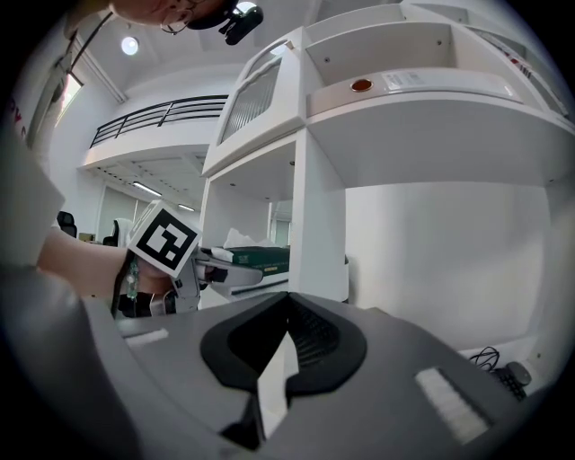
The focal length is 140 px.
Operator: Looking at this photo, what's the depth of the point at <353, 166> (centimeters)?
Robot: 24cm
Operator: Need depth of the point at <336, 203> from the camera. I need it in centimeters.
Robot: 25cm
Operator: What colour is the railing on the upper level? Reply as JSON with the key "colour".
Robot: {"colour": "black"}
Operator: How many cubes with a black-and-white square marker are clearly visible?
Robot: One
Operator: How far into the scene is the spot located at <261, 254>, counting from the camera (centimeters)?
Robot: 24cm
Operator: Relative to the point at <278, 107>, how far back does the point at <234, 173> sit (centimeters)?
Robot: 10cm
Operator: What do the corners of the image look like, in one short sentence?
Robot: The corners are darkened by the rounded edge of a wide-angle lens view.
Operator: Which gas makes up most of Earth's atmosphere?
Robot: Nitrogen
